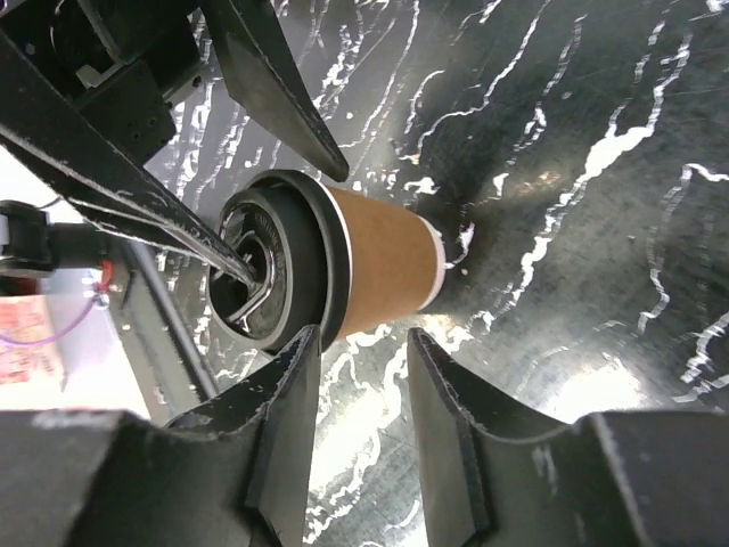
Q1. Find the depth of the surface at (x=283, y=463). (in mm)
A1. About 82 mm

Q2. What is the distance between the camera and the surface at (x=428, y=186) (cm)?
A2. About 26.1 cm

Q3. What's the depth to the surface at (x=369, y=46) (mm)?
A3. About 288 mm

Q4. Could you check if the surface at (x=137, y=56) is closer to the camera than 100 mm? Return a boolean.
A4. False

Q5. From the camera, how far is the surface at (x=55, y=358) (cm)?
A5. About 84.7 cm

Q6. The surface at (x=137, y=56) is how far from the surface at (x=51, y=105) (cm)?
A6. About 4.9 cm

